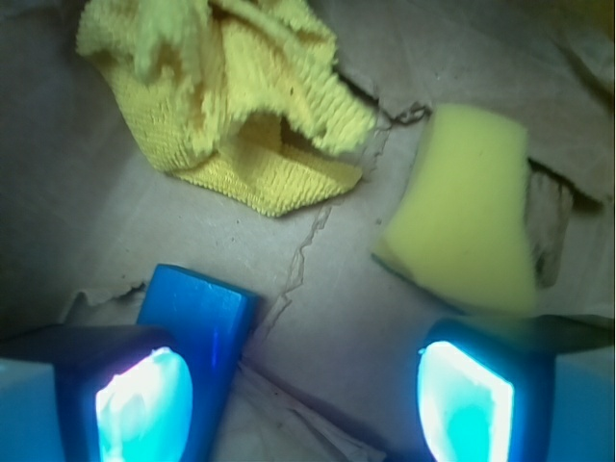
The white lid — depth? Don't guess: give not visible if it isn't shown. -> not visible
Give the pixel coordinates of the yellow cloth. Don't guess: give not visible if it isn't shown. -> (x=231, y=106)
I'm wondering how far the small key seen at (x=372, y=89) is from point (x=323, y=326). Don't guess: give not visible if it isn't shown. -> not visible
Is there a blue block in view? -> yes
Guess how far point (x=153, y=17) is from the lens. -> approximately 60 mm
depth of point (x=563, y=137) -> approximately 98 mm
